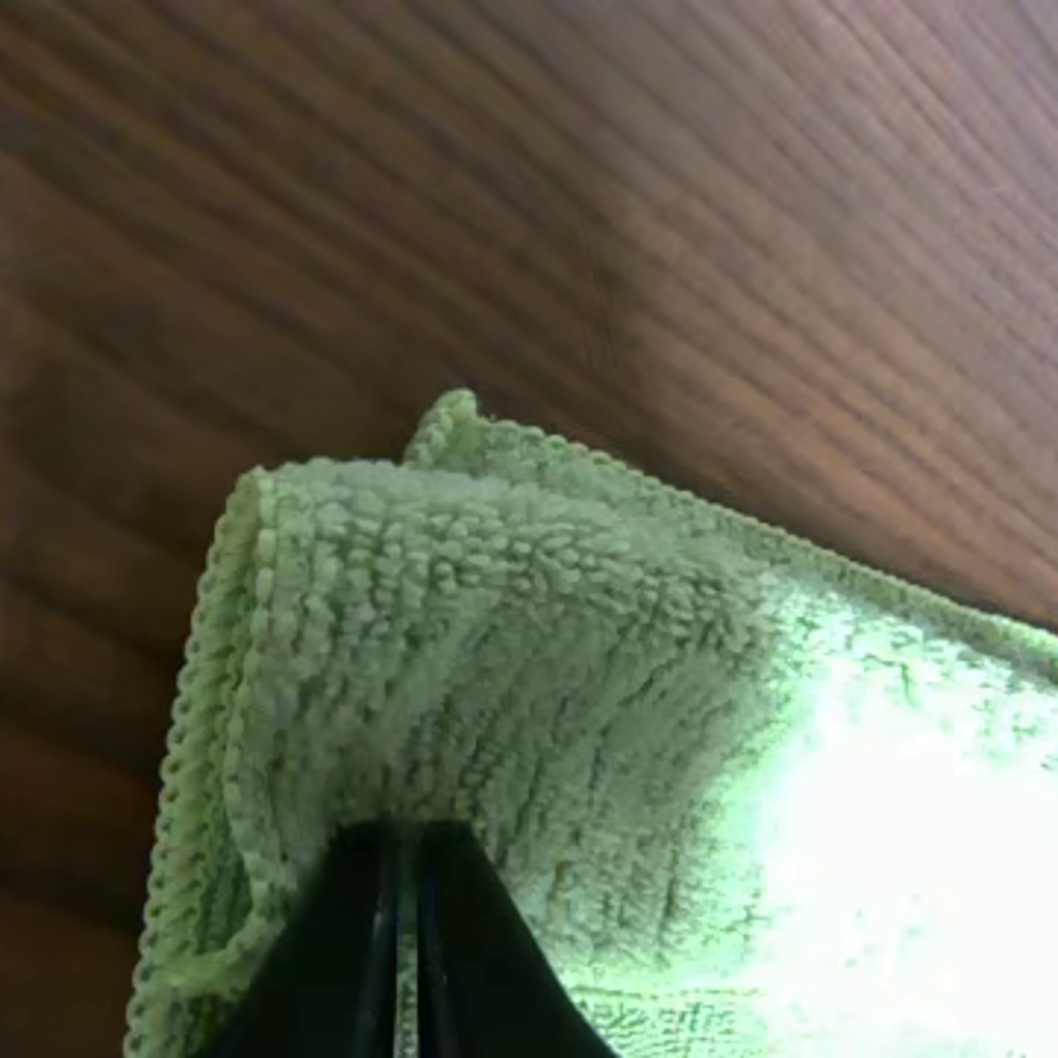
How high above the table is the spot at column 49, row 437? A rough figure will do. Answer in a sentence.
It's 0 cm up.
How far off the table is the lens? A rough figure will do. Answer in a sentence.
It's 9 cm up.
